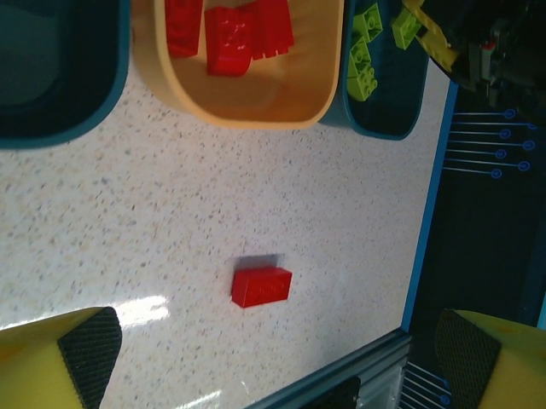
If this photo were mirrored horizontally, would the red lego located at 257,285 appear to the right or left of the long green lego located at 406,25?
right
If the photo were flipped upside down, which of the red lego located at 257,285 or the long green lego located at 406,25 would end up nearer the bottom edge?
the long green lego
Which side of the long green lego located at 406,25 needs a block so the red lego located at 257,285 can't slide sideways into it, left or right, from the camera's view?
left
